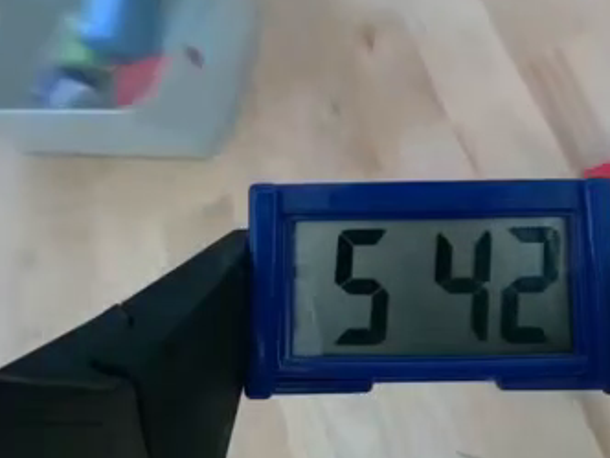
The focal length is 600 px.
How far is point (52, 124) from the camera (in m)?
0.357
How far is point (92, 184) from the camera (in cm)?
41.4
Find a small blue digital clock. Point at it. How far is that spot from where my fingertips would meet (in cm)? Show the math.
Where the fingertips would meet: pixel (427, 253), depth ≈ 11.0 cm
Small blue digital clock: pixel (430, 287), depth ≈ 9.2 cm
Forward = object depth - fingertip depth = 9.2 - 11.0 = -1.8 cm
Right of the fingertips ≈ -0.1 cm
Down from the fingertips ≈ 0.2 cm
Straight-line distance = sqrt(forward^2 + right^2 + down^2) = sqrt((-1.8)^2 + (-0.1)^2 + 0.2^2) = 1.8 cm
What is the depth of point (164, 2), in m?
0.425
